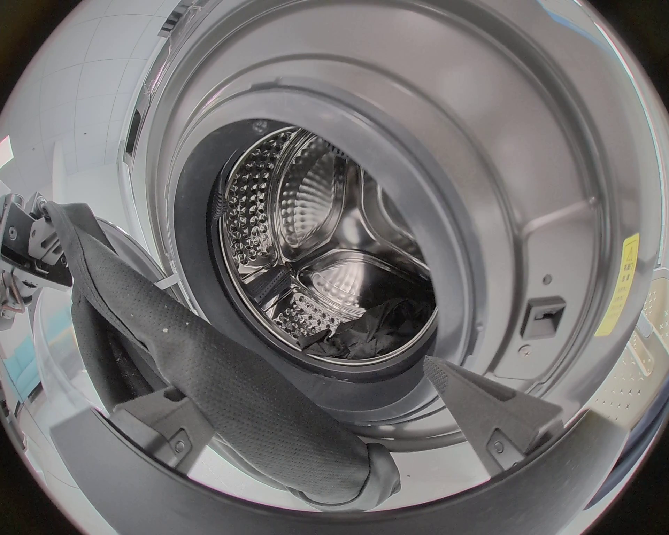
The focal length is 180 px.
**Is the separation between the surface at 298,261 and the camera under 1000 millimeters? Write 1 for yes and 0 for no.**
1

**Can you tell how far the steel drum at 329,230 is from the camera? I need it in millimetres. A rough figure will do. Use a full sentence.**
The steel drum at 329,230 appears at a camera distance of 393 millimeters.

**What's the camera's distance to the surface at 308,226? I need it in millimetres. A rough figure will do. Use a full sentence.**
Measured from the camera, the surface at 308,226 is 438 millimeters away.

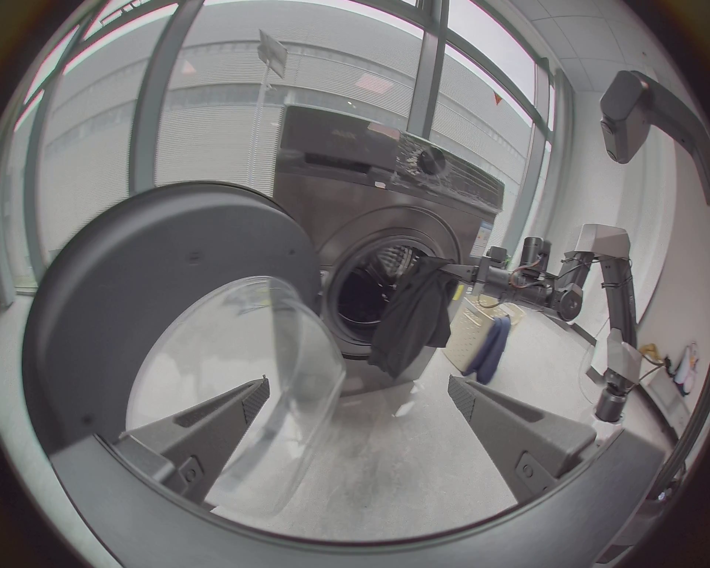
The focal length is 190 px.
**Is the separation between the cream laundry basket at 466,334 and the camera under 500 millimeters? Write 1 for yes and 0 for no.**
0

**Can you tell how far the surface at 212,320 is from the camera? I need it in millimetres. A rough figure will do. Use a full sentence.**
The surface at 212,320 appears at a camera distance of 134 millimeters.

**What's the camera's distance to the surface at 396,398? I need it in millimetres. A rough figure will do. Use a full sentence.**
Measured from the camera, the surface at 396,398 is 702 millimeters away.

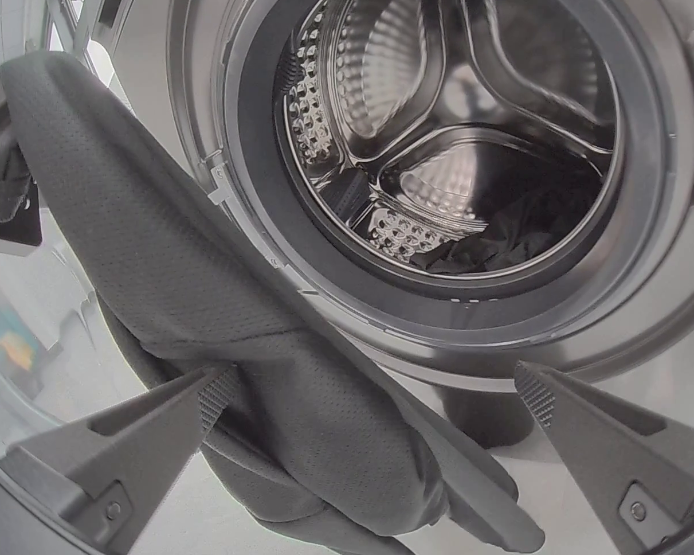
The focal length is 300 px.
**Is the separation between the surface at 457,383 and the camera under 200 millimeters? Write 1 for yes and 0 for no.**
0

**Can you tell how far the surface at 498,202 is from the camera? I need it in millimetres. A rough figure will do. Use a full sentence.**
The surface at 498,202 appears at a camera distance of 444 millimeters.

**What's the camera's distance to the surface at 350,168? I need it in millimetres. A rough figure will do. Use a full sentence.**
Measured from the camera, the surface at 350,168 is 518 millimeters away.

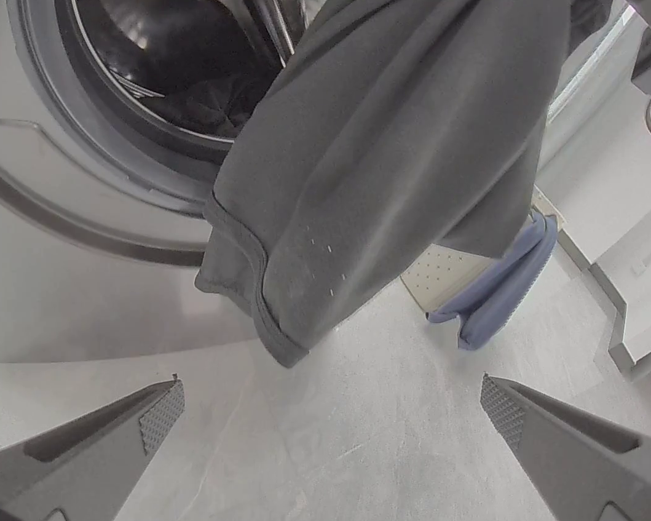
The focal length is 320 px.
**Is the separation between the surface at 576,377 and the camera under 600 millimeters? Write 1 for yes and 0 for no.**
0

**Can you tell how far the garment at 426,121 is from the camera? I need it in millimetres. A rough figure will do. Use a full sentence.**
The garment at 426,121 appears at a camera distance of 111 millimeters.

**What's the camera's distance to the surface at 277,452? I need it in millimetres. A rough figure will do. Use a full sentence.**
Measured from the camera, the surface at 277,452 is 427 millimeters away.

